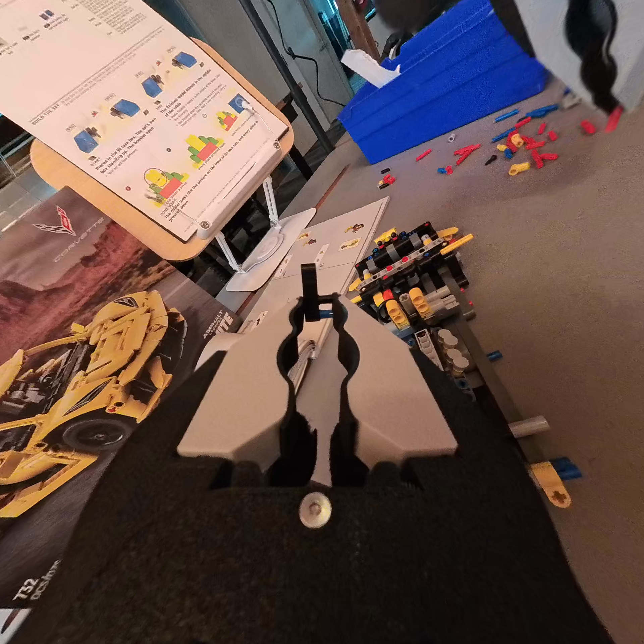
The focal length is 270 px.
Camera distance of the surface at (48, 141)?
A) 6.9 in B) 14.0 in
B
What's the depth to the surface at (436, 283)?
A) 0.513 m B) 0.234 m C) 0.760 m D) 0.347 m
B
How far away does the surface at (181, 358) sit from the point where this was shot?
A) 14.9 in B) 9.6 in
A
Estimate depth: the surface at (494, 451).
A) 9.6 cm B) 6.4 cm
B
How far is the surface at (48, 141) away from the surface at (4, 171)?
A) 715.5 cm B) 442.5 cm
B
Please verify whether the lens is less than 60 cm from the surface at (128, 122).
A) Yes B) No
A
